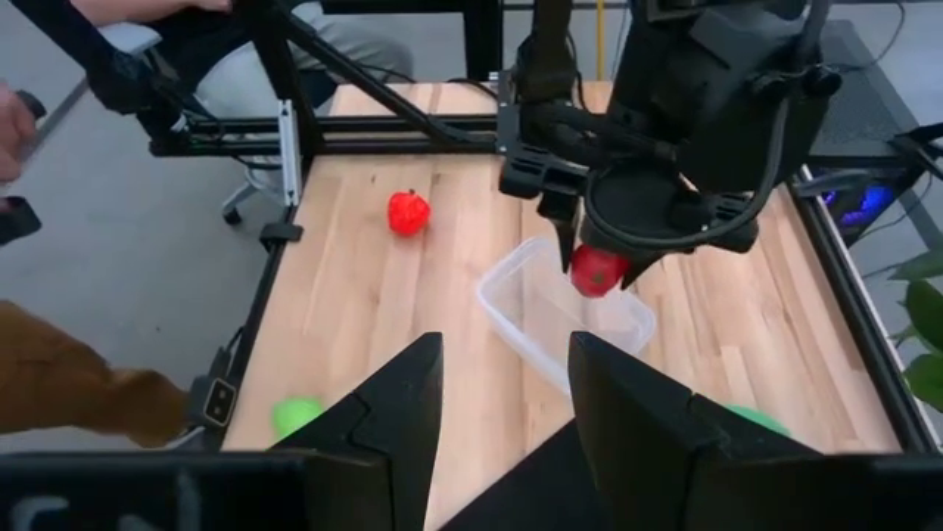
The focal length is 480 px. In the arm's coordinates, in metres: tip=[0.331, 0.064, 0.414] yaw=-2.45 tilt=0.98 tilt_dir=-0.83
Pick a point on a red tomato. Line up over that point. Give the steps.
Red tomato: at (597, 266)
Spot straight below the gripper: below the picture
Offset right in the picture ≈ 0.082 m
Offset up in the picture ≈ 0.179 m
Picture right, in the arm's axes = (cos(yaw), sin(yaw)) = (cos(-2.45), sin(-2.45)) = (-0.770, -0.638)
Picture up, in the arm's axes = (-sin(yaw), cos(yaw)) = (0.638, -0.770)
Move = offset right × picture right + offset up × picture up = 0.082 × (-0.770, -0.638) + 0.179 × (0.638, -0.770) = (0.051, -0.190) m
Goal = tip + move = (0.331, 0.064) + (0.051, -0.190) = (0.382, -0.126) m
Length of the move = √(0.051² + (-0.190)²) = 0.197 m
Lined up before moving (within 0.02 m)? 0.197 ≥ 0.02, so no
